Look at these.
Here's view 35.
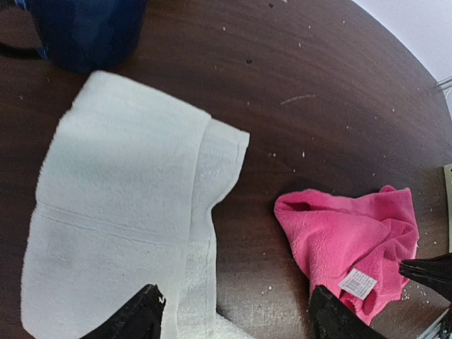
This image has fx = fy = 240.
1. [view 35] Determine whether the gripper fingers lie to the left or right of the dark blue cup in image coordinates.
Right
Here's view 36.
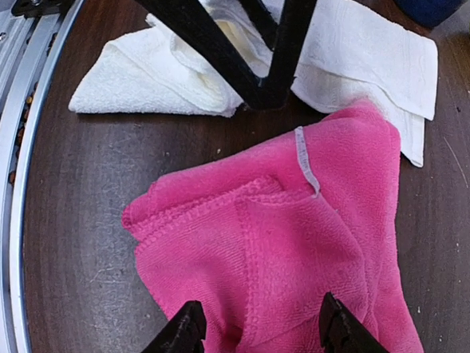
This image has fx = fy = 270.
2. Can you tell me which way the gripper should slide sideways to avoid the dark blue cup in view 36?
Left
